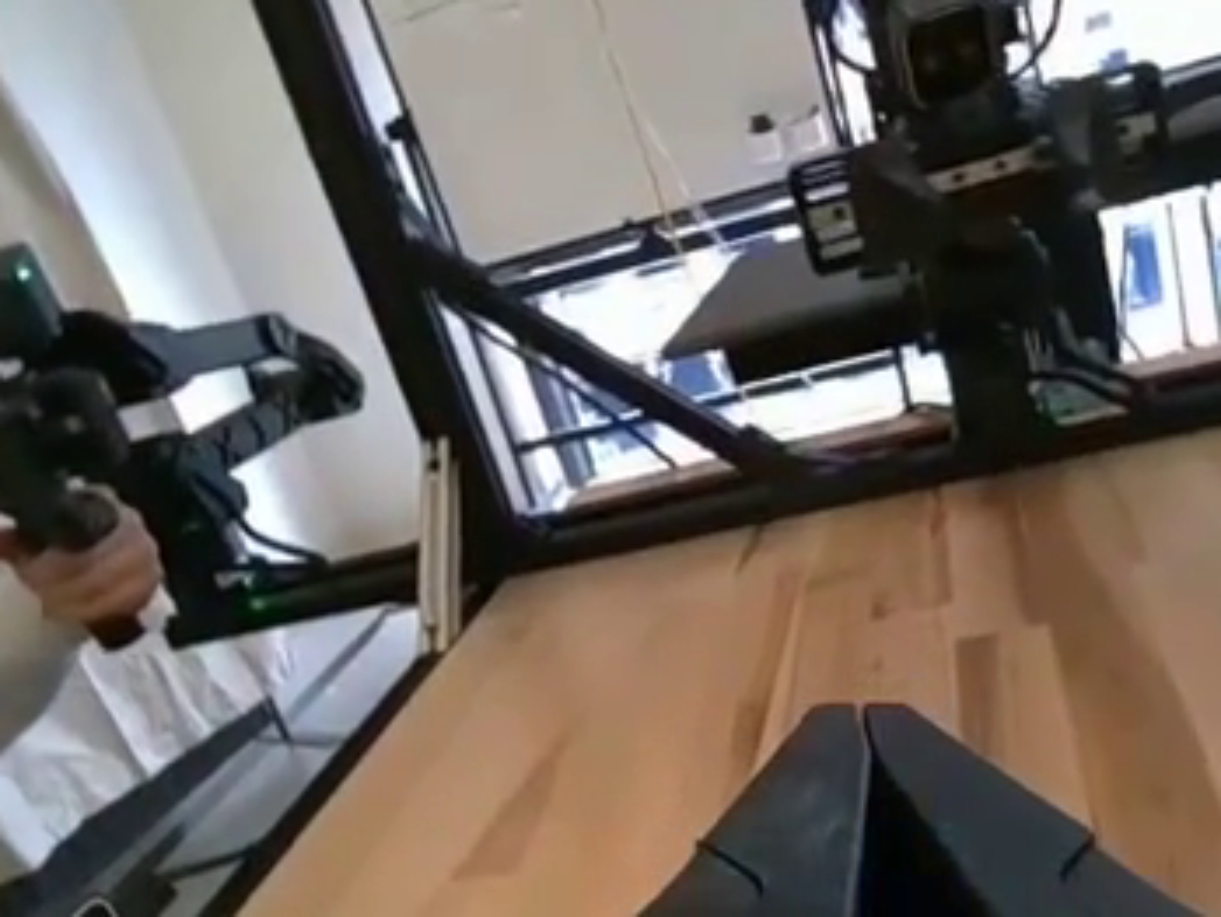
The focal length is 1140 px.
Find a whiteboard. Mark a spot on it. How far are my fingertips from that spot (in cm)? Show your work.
Where the fingertips would meet: at (880, 747), depth ≈ 10.9 cm
Whiteboard: at (502, 33), depth ≈ 316.6 cm
Ahead = object depth − fingertip depth = 316.6 − 10.9 = 305.7 cm
Right of the fingertips ≈ -76.1 cm
Down from the fingertips ≈ -147.7 cm
Total distance = √(ahead² + right² + down²) = √(305.7² + (-76.1)² + (-147.7)²) = 347.9 cm
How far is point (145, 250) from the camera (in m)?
2.849
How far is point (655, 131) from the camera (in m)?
3.195
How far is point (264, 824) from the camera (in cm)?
55.5
